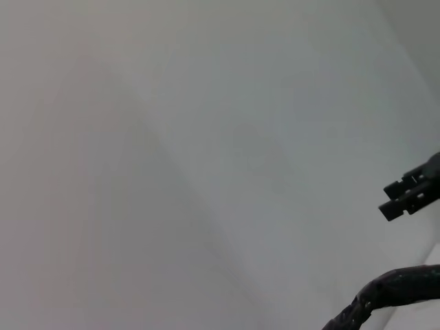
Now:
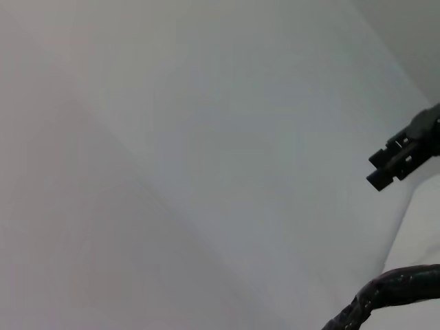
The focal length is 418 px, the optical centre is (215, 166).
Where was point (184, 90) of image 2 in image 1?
[230, 109]
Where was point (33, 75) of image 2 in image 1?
[102, 78]
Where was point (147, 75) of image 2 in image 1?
[199, 91]
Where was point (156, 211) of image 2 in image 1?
[189, 214]
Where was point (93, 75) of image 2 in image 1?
[152, 85]
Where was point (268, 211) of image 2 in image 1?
[292, 233]
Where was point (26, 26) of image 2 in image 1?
[102, 35]
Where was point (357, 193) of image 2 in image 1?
[381, 231]
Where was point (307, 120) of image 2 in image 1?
[341, 153]
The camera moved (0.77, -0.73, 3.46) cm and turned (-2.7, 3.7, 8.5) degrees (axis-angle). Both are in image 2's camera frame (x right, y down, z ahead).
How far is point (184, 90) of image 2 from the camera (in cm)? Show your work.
In image 1: (230, 109)
Lens distortion: small
Corrected for the turn = (230, 109) rotated by (2.7, -3.7, -8.5) degrees = (193, 89)
Parallax in x = 193 - 184 = 9 px, too small to triangulate
Depth by eye ≈ 47.9 cm
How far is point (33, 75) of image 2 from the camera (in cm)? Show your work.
In image 1: (102, 78)
Lens distortion: small
Corrected for the turn = (102, 78) rotated by (2.7, -3.7, -8.5) degrees = (57, 76)
Parallax in x = 57 - 33 = 24 px
Pixels from centre = 57 - 215 = -158 px
Depth = (focal length × move right - pixels from centre × move ahead) / parallax = (418 × 0.77 - (-158) × 3.46) / 24 = (321.86 - (-546.68)) / 24 = 868.54 / 24 = 36.2 cm
